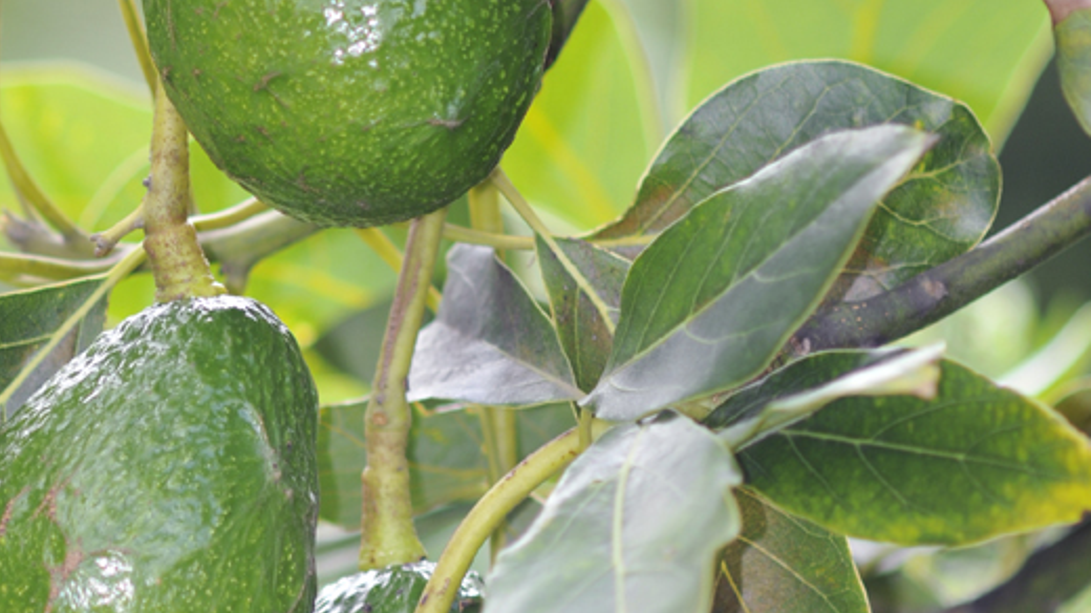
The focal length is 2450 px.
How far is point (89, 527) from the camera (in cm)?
44.6
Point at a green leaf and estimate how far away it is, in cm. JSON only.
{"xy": [817, 112], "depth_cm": 48.6}
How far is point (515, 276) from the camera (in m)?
0.51
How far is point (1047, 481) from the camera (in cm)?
40.9
